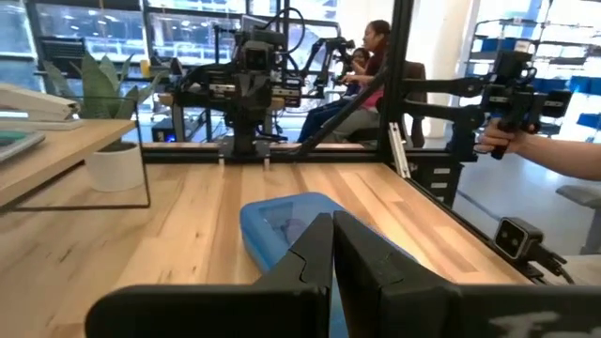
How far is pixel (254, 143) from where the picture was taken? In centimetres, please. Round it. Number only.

75

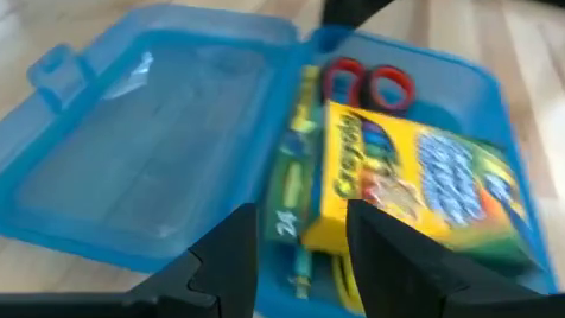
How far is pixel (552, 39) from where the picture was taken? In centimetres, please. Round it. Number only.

44

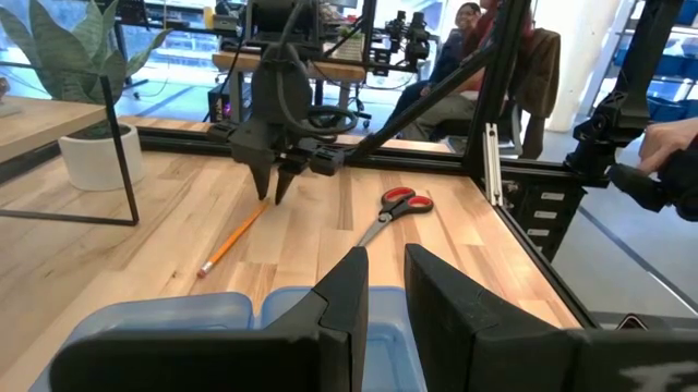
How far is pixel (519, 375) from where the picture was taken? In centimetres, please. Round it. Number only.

5

